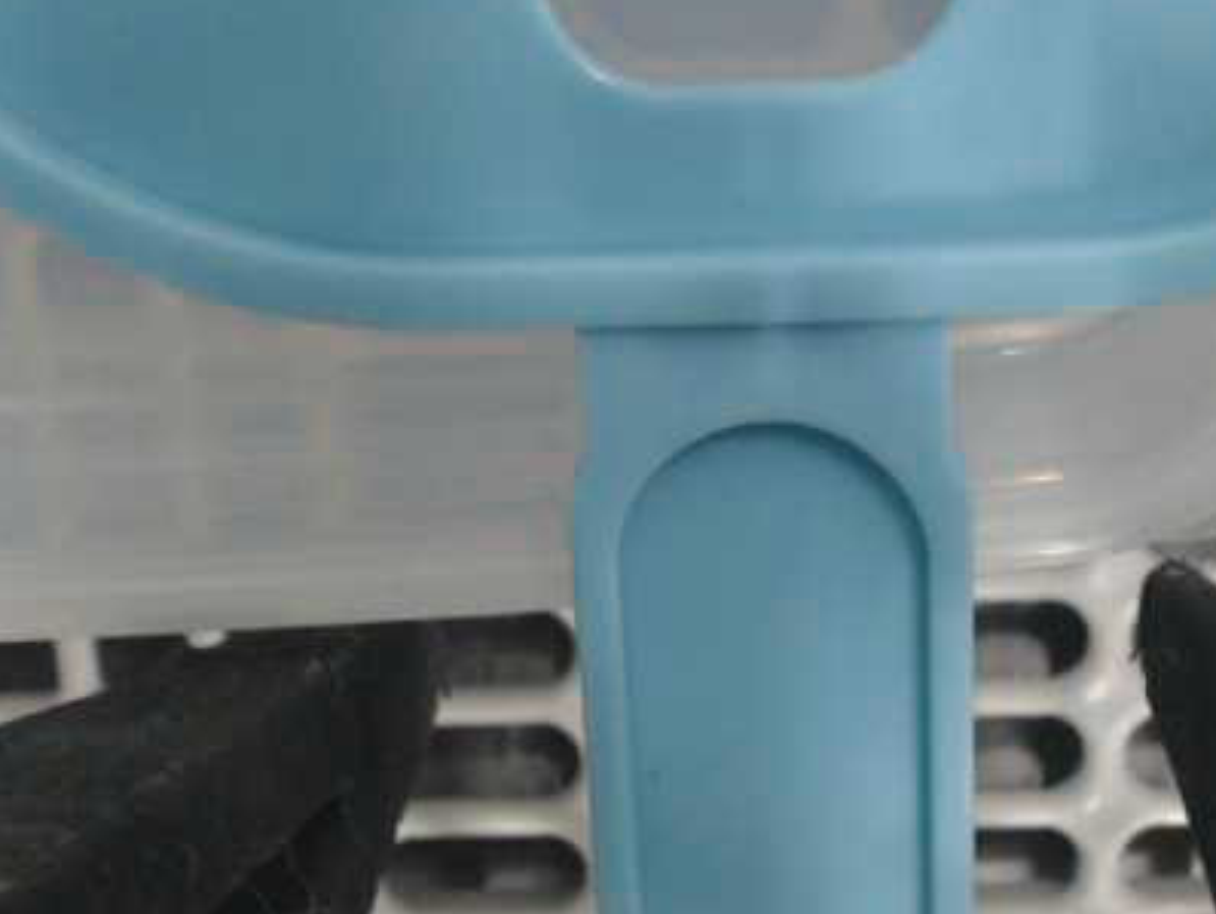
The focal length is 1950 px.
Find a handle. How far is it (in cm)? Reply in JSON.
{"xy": [777, 826], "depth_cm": 13.3}
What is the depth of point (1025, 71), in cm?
11.8
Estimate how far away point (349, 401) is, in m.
0.131
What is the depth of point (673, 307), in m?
0.119
